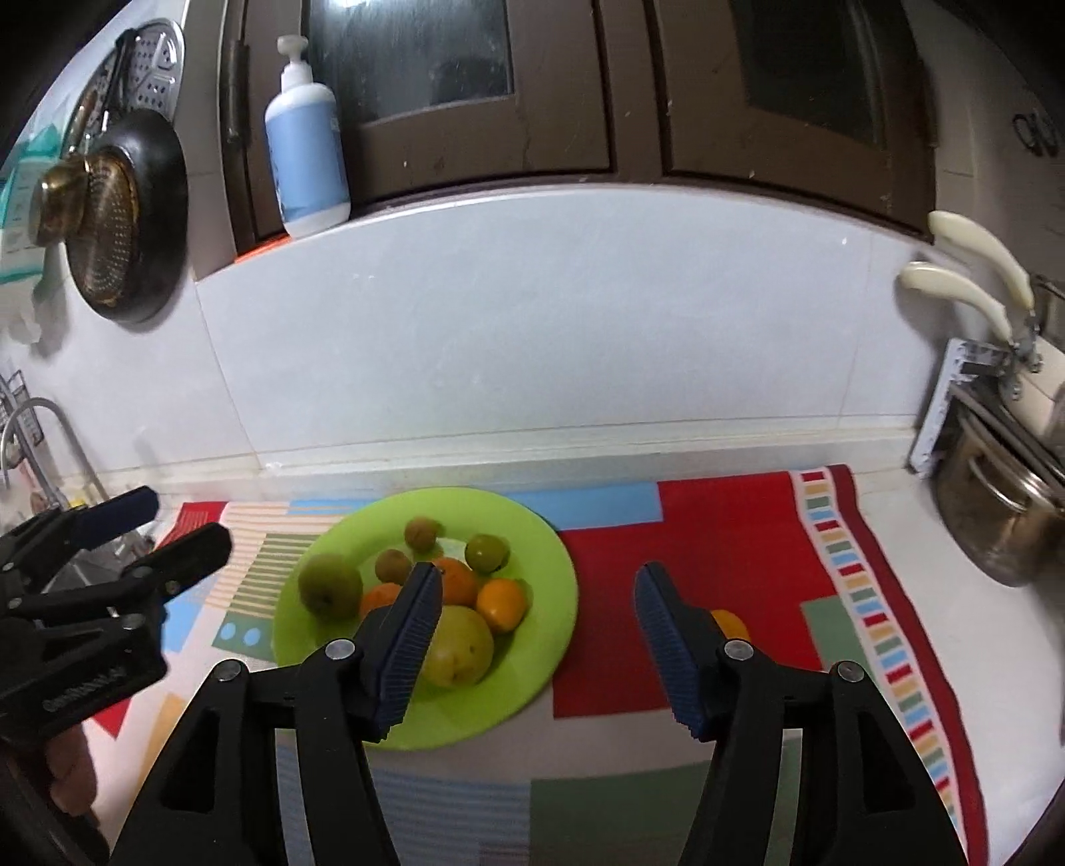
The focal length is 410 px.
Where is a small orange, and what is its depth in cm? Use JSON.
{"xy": [500, 599], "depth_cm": 23.6}
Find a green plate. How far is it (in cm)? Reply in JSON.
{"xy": [441, 717], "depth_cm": 19.0}
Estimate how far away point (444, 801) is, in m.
0.158
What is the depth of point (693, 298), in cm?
26.8
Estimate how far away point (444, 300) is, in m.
0.273
